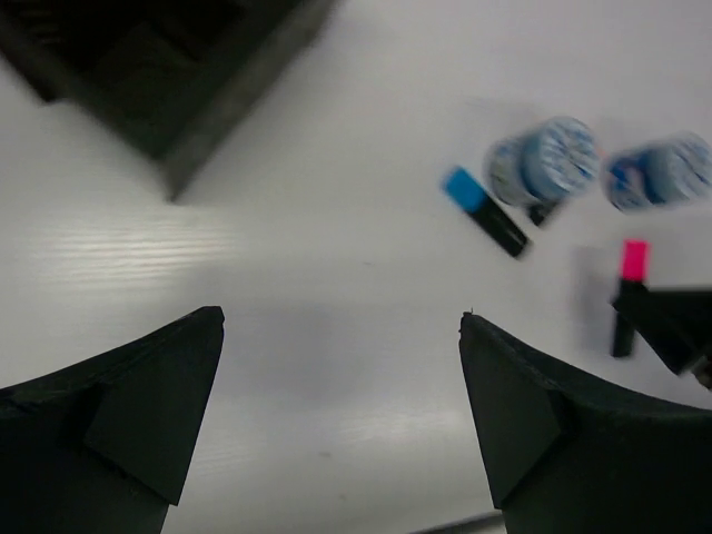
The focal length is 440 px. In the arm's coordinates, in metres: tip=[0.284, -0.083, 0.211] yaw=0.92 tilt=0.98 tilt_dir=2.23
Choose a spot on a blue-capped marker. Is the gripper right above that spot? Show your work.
Blue-capped marker: at (461, 186)
Where the gripper would land: (254, 304)
Offset right in the image ≈ 0.173 m
Offset up in the image ≈ 0.103 m
Image right, in the arm's axes = (cos(yaw), sin(yaw)) = (cos(0.92), sin(0.92)) = (0.606, 0.796)
Image up, in the arm's axes = (-sin(yaw), cos(yaw)) = (-0.796, 0.606)
Move = offset right · image right + offset up · image up = 0.173 · (0.606, 0.796) + 0.103 · (-0.796, 0.606) = (0.023, 0.200) m
New position = tip + move = (0.284, -0.083) + (0.023, 0.200) = (0.307, 0.117) m
Distance to move = √(0.023² + 0.200²) = 0.201 m
Lined up (within 0.02 m)? 0.201 ≥ 0.02, so no
